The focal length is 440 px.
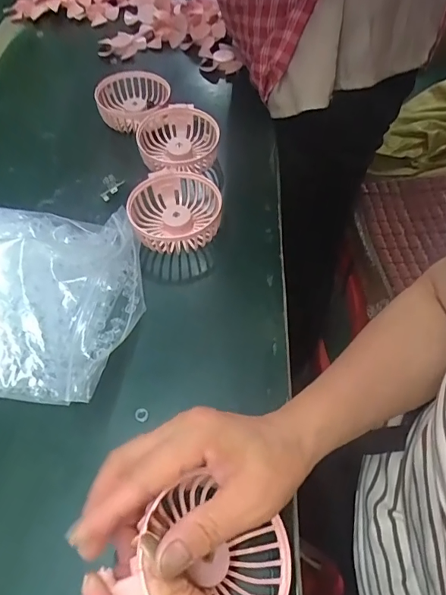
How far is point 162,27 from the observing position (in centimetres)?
67.5

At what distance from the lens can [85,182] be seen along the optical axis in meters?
0.487

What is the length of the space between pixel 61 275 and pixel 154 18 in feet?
1.688

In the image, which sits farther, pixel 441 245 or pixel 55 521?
pixel 441 245

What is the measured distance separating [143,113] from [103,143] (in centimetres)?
7.3

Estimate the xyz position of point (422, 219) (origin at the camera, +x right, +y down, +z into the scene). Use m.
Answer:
(0.344, -0.134, 0.759)

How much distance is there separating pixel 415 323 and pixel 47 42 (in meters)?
0.700

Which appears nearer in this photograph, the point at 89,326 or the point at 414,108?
the point at 89,326

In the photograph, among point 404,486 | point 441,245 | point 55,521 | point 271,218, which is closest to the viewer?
point 55,521

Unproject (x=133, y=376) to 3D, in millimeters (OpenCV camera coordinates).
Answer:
(-73, 64, 356)

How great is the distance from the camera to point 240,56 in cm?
62.8

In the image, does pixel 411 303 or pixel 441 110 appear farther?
pixel 441 110

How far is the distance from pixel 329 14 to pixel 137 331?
0.359 m

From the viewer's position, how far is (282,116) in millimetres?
523

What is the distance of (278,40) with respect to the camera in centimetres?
47.1

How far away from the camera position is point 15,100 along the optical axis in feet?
2.007

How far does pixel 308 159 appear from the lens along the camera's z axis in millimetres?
589

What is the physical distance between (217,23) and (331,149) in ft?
0.867

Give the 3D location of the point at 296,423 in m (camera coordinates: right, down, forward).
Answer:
(0.044, 0.076, 0.267)

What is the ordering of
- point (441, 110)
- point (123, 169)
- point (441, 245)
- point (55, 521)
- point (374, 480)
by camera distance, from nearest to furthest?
point (55, 521), point (374, 480), point (123, 169), point (441, 245), point (441, 110)

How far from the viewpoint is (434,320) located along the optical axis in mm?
355

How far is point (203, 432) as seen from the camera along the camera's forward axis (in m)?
0.234

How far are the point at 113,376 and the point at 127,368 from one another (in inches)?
0.52
